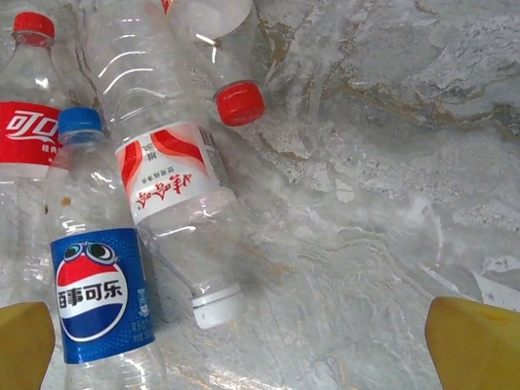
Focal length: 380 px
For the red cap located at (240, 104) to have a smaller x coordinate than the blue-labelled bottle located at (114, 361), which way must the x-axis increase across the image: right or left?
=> left
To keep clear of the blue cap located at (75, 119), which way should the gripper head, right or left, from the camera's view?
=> right
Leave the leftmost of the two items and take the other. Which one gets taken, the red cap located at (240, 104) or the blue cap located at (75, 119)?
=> the red cap
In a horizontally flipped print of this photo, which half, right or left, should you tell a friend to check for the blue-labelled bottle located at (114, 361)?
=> right
